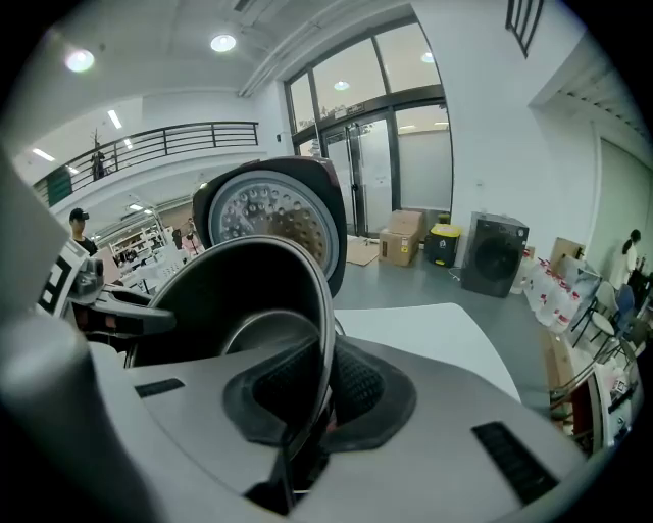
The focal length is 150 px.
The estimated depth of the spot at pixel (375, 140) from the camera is 2.3 m.
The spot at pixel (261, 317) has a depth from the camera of 0.2 m.
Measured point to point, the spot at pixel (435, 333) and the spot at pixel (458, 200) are 2.3 m apart.
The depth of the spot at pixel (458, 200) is 1.7 m.
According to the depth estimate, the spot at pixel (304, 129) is 3.0 m from the camera.
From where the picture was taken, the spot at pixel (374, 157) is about 2.4 m away.
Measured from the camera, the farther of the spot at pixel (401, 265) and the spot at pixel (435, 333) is the spot at pixel (401, 265).
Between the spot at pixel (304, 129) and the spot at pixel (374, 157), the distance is 1.9 m.
